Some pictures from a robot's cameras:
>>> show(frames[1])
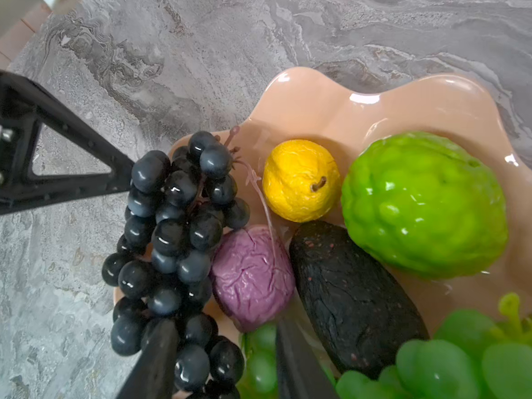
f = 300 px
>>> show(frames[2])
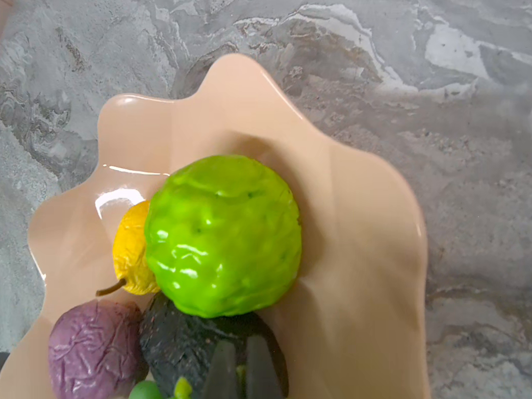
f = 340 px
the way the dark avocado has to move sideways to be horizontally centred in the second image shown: right.
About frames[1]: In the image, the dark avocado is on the right.
